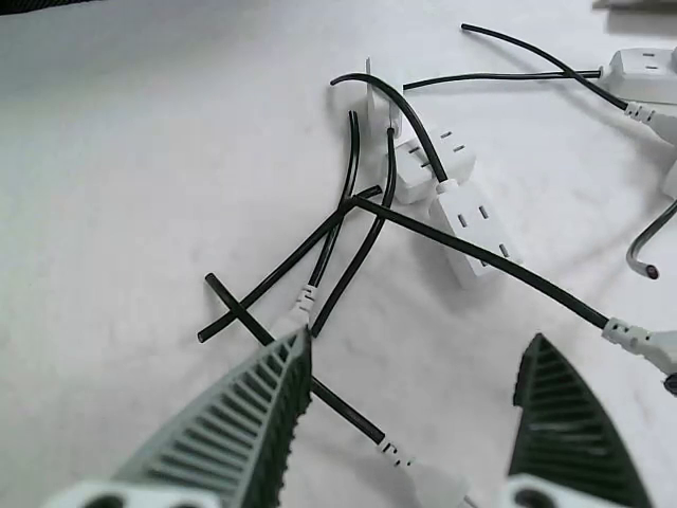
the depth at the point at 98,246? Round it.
10 inches.
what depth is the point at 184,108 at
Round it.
11 inches.
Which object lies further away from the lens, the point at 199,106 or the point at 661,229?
The point at 199,106.
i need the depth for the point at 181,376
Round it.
9 inches.
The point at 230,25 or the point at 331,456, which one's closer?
The point at 331,456.
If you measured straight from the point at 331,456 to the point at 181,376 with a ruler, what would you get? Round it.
3 inches.
